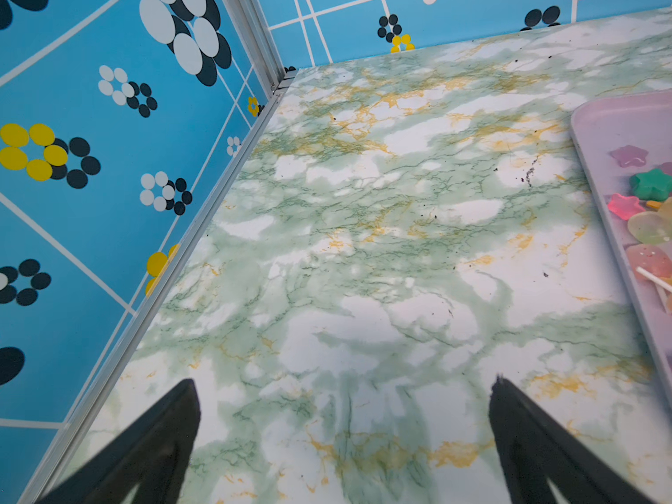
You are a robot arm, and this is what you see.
### how much further forward from fingertips to the lilac tray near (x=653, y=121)
(in millimetres)
206 mm

### Measure the sideways offset of the lilac tray from the jaws. (in millimetres)
273 mm to the right

